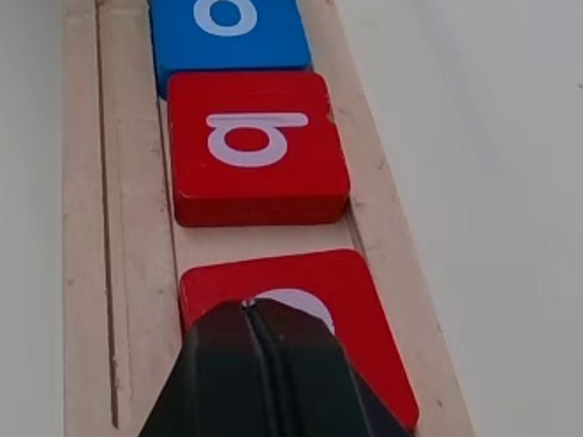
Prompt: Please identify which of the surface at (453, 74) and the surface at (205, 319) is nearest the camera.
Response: surface at (205, 319)

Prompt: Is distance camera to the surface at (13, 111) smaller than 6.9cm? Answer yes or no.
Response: No.

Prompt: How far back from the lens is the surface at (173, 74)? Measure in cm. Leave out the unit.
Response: 14.0

